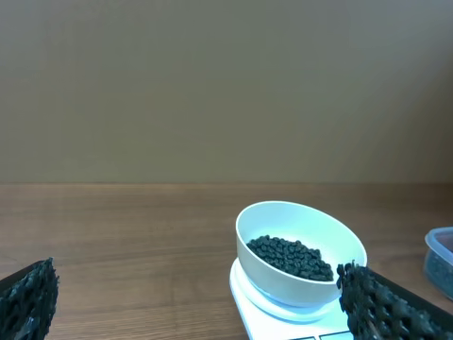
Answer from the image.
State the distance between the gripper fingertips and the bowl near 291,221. 40.5 centimetres
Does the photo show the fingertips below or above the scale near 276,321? above
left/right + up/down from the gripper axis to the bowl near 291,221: 13.1 centimetres right, 20.8 centimetres down
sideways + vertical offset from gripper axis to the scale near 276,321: 8.4 centimetres right, 25.3 centimetres down
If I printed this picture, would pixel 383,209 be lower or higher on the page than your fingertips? higher
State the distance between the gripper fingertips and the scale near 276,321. 32.1 centimetres
